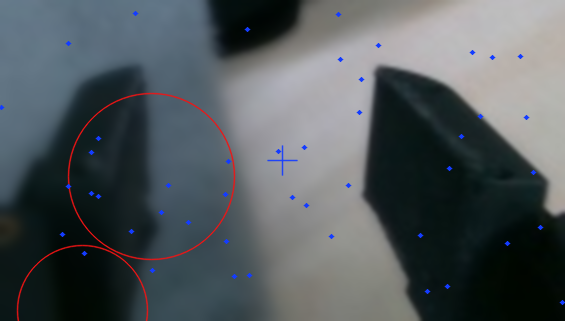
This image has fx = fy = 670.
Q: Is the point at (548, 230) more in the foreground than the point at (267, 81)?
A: Yes
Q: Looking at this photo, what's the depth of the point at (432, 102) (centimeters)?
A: 9.1
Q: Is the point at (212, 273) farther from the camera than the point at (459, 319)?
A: Yes
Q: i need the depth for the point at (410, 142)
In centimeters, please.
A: 9.1
